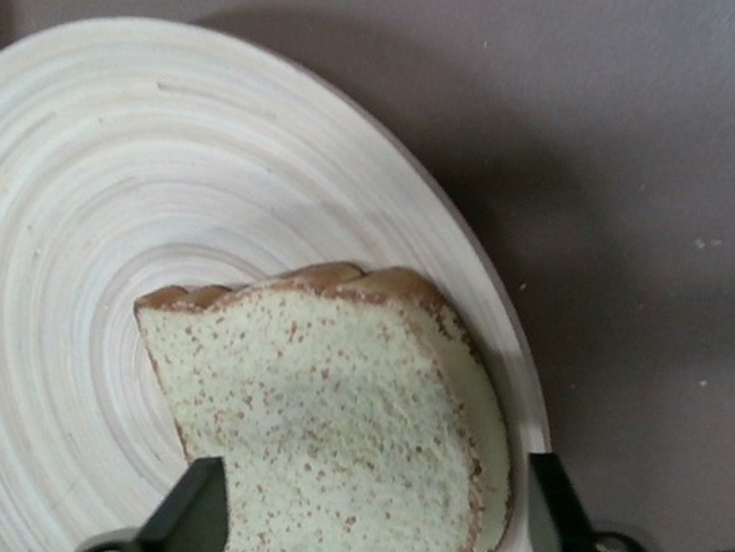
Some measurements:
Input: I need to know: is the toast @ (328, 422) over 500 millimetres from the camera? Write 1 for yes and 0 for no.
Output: 0
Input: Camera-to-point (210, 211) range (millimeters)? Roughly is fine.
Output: About 246 millimetres.
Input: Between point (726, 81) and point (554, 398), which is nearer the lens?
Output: Point (726, 81) sits closer.
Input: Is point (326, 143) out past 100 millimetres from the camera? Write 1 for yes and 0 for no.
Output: 1
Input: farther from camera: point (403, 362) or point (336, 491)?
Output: Point (336, 491), I'd say.
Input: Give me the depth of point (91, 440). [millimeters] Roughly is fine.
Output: About 314 millimetres.
